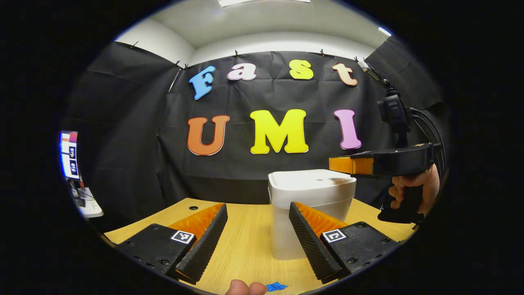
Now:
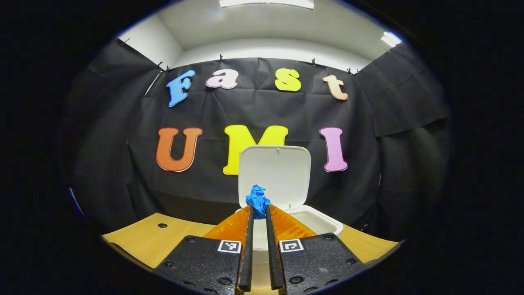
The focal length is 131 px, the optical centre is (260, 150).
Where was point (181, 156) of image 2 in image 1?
[212, 141]
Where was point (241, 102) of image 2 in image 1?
[262, 91]
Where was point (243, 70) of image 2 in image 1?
[259, 63]
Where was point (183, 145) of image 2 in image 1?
[212, 131]
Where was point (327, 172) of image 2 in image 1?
[343, 149]
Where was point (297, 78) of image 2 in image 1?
[309, 67]
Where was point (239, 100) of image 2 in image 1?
[259, 90]
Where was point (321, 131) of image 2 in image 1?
[335, 113]
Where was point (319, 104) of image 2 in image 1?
[331, 89]
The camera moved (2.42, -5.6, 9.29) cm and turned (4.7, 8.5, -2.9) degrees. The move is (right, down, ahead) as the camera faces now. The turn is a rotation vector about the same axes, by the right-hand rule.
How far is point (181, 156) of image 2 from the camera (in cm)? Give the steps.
In image 1: (212, 141)
Lens distortion: too large to triangulate
Depth by eye ≈ 59.2 cm
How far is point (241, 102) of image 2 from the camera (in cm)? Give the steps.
In image 1: (262, 91)
Lens distortion: too large to triangulate
Depth by eye ≈ 70.0 cm
